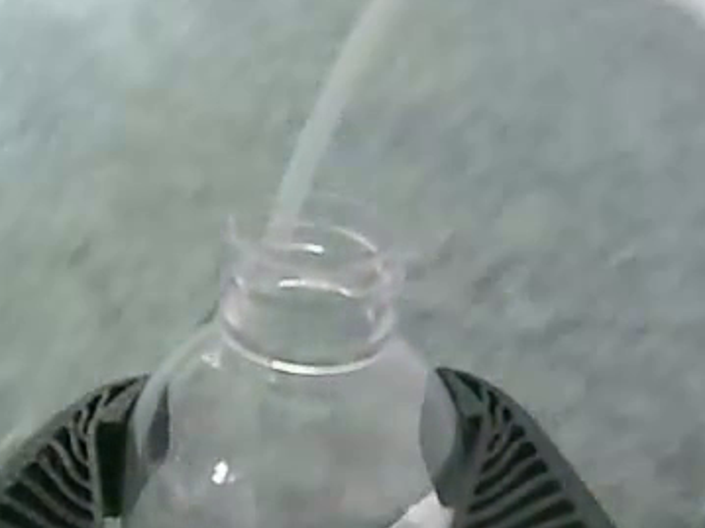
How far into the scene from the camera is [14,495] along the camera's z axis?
0.312ft

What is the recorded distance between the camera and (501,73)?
1.497 ft

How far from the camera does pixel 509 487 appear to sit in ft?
0.331

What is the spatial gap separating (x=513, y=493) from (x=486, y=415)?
15 mm

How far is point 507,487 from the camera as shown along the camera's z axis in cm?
10.1

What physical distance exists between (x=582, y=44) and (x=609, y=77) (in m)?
0.028

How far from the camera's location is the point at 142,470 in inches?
4.36

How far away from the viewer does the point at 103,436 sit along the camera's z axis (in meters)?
0.108

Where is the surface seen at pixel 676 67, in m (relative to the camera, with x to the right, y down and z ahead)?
(0.176, -0.107, 0.482)

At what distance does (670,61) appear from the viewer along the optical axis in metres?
0.485

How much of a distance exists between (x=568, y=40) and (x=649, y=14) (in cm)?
6.2

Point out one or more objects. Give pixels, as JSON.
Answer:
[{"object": "clear plastic bottle", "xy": [273, 527]}]

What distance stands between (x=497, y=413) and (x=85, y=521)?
0.169 feet

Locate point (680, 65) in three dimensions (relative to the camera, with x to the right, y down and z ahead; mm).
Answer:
(179, -108, 484)

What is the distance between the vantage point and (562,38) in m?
0.482
